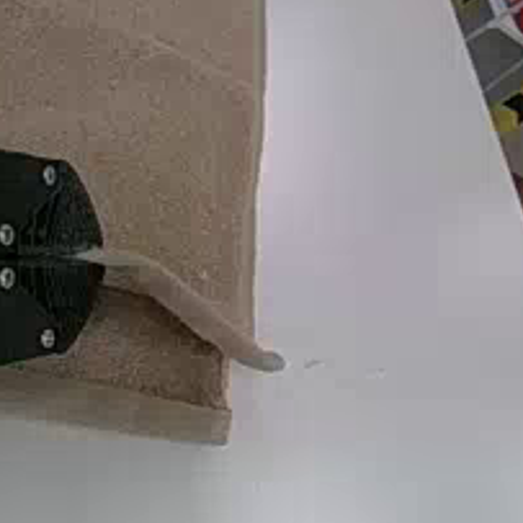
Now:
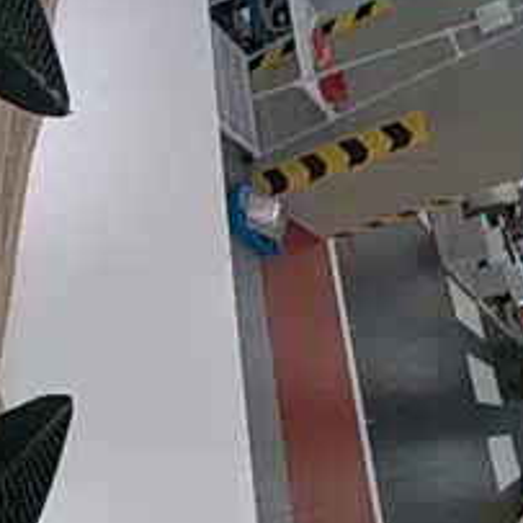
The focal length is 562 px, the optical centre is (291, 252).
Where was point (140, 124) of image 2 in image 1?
[414, 69]
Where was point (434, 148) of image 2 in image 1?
out of view
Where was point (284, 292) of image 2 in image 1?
hidden
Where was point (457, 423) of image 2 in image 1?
out of view
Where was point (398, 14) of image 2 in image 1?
out of view
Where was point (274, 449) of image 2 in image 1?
out of view
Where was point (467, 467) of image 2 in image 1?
out of view
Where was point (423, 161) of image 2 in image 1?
out of view
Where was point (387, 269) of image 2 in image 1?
out of view
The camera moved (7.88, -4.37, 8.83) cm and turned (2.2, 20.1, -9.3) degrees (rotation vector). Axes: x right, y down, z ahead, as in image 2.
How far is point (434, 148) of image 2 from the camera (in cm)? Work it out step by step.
Match in image 1: out of view, so can't triangulate
Estimated depth ≈ 235.6 cm
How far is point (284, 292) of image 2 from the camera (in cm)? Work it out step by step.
Match in image 1: hidden, so can't triangulate
Estimated depth ≈ 256.3 cm
